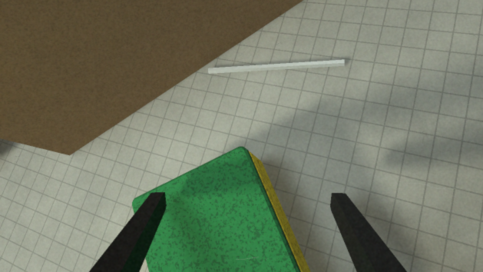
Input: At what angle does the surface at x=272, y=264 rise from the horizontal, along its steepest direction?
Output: 0°
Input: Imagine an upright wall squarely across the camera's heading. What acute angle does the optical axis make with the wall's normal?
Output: 68°
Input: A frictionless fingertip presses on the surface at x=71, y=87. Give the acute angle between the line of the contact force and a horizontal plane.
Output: 0°
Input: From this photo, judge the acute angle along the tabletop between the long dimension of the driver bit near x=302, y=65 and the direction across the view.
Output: 5°
